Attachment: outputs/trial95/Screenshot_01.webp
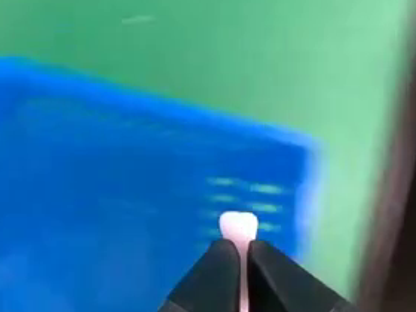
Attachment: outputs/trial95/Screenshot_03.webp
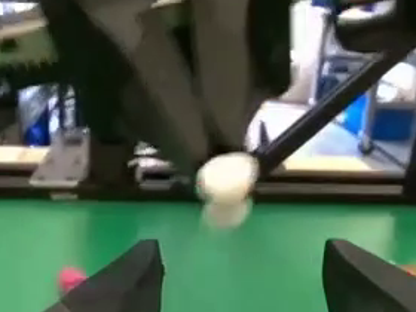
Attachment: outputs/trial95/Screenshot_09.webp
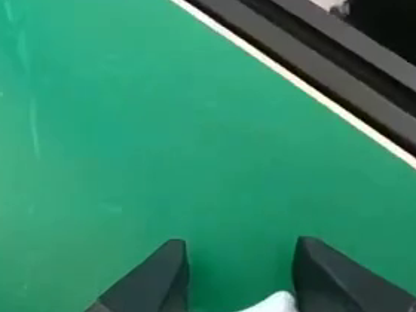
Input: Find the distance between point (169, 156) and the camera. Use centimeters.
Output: 12.5
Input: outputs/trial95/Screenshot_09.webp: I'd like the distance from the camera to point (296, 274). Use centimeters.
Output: 10.5
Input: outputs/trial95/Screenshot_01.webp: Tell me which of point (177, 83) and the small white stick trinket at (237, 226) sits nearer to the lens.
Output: small white stick trinket at (237, 226)
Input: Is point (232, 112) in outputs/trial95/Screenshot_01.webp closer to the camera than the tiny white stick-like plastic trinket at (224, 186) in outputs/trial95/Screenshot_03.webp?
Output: Nope.
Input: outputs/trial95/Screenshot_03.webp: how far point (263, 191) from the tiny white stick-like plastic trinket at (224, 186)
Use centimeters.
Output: 45.0
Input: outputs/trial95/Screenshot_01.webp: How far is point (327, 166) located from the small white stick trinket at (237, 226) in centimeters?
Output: 15.9
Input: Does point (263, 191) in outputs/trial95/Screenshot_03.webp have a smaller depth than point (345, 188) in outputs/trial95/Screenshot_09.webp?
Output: Nope.
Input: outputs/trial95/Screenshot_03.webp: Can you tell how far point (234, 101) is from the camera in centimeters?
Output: 11.4
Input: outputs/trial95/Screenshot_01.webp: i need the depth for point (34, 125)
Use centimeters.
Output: 16.6
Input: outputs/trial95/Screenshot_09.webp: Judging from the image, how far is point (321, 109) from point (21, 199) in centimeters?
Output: 8.1
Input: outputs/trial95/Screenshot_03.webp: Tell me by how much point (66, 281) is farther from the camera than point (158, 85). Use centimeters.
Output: 23.5
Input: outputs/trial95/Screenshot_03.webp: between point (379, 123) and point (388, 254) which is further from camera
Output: point (379, 123)
